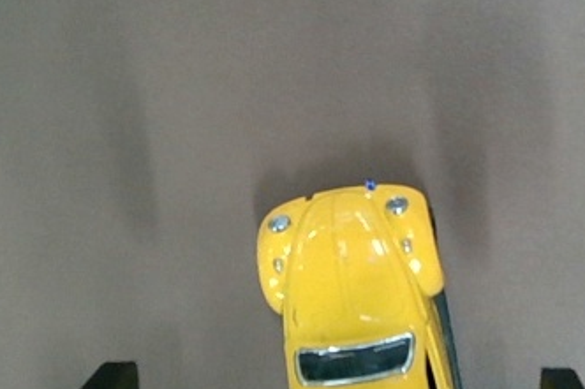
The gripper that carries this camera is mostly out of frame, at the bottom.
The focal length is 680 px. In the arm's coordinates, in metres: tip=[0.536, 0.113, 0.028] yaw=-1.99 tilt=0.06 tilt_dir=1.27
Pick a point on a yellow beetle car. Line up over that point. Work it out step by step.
Yellow beetle car: at (356, 342)
Where the gripper would land: (345, 380)
Error right in the picture ≈ 0.003 m
Error up in the picture ≈ 0.009 m
Picture right, in the arm's axes = (cos(yaw), sin(yaw)) = (cos(-1.99), sin(-1.99)) = (-0.407, -0.913)
Picture up, in the arm's axes = (-sin(yaw), cos(yaw)) = (0.913, -0.407)
Move = error right × picture right + error up × picture up = 0.003 × (-0.407, -0.913) + 0.009 × (0.913, -0.407) = (0.007, -0.006) m
Goal = tip + move = (0.536, 0.113) + (0.007, -0.006) = (0.543, 0.107) m
Length of the move = √(0.007² + (-0.006)²) = 0.009 m
Lined up before the move (within 0.02 m)? 0.009 < 0.02, so yes
